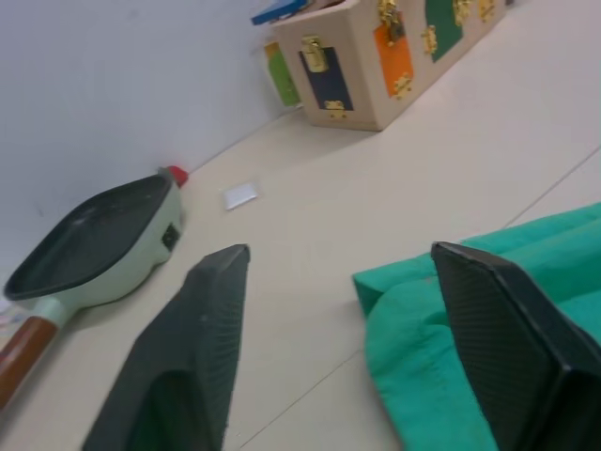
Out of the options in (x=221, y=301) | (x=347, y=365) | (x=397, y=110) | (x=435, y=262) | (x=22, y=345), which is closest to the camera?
(x=221, y=301)

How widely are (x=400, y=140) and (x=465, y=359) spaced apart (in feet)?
1.096

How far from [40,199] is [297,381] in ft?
1.480

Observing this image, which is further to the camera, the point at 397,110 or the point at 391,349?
the point at 397,110

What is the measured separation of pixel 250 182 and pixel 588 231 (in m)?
0.354

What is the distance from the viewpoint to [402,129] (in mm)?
407

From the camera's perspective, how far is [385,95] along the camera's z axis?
40.3cm

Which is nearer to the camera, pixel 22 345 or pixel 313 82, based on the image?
pixel 22 345

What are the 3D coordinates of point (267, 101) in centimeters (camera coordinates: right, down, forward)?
(-5.2, -19.3, 57.5)

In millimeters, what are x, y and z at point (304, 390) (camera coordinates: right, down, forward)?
(3, 97, 215)

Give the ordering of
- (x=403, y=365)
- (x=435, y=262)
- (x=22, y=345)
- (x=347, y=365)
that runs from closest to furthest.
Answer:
(x=435, y=262) < (x=403, y=365) < (x=347, y=365) < (x=22, y=345)

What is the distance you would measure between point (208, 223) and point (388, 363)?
0.300 meters

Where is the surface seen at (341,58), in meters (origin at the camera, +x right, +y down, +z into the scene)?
(0.043, -0.173, 0.383)

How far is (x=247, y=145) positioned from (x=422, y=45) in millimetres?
278

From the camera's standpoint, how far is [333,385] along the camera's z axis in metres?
0.210

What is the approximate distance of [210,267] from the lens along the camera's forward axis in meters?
0.079

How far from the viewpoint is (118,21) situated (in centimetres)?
45.6

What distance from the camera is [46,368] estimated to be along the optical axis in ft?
1.111

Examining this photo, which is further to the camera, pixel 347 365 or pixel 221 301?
pixel 347 365

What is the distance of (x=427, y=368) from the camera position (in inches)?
6.48

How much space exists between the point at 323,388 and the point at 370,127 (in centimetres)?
30.2

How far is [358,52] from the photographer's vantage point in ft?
1.192

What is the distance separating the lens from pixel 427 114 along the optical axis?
0.412 metres
